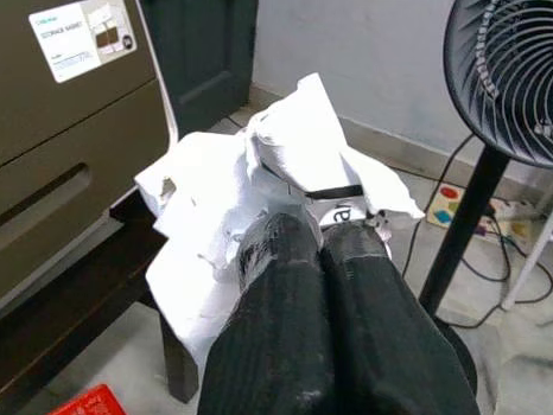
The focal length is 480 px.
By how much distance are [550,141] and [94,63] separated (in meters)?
0.448

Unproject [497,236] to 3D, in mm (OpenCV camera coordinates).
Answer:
(571, 76, 1233)

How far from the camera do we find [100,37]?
39.5 cm

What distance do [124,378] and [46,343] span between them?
18.24 inches

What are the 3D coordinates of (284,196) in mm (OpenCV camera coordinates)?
(2, -3, 113)

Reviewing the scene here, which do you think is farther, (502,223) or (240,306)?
(502,223)

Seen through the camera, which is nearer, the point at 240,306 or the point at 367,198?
the point at 240,306

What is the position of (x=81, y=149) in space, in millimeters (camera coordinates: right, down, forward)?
(-160, -47, 392)

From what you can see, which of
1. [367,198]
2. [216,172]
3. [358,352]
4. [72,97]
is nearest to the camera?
[358,352]

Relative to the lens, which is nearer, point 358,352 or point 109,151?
point 358,352

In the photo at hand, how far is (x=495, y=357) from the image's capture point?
962mm

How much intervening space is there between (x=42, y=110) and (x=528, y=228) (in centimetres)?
123.8

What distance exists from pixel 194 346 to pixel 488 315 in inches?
41.95

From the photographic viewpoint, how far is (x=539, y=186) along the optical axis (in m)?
1.303

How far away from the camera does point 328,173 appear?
10.0 centimetres

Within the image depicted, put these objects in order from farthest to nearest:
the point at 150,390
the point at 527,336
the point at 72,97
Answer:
the point at 527,336, the point at 150,390, the point at 72,97

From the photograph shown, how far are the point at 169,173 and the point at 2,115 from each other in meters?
0.257

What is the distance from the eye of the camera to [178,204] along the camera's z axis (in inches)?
5.15

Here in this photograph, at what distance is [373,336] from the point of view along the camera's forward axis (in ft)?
0.199

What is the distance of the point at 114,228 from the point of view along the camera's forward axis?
1.870 ft

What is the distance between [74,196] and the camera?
0.392 meters

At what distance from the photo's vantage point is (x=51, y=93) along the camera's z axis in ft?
1.184
